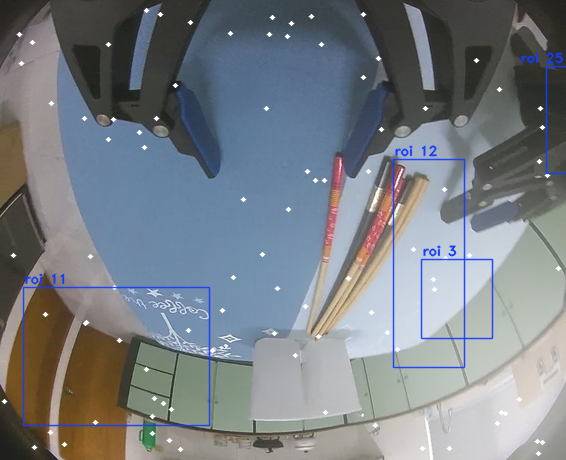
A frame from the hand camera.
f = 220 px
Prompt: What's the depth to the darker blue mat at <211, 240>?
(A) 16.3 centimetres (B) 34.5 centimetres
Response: (A)

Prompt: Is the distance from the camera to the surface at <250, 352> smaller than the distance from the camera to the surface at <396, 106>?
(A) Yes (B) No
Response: (B)

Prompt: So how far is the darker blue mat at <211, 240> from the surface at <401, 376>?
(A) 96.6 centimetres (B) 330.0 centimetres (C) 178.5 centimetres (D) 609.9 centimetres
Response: (C)

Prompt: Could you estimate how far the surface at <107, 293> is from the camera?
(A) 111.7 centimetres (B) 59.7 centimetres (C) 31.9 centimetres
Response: (A)

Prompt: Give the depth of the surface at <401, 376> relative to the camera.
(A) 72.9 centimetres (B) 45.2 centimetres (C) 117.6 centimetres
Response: (C)

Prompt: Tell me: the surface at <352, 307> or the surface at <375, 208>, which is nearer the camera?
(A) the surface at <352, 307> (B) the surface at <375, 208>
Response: (B)

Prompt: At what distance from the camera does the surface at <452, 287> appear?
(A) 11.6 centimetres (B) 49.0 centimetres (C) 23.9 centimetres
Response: (C)

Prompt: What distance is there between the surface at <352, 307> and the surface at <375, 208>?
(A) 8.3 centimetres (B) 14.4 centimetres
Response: (B)

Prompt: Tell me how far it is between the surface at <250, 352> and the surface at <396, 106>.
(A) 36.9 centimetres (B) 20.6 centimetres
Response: (A)

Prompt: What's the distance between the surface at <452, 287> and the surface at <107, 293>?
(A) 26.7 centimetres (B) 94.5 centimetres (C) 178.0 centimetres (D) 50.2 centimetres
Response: (C)

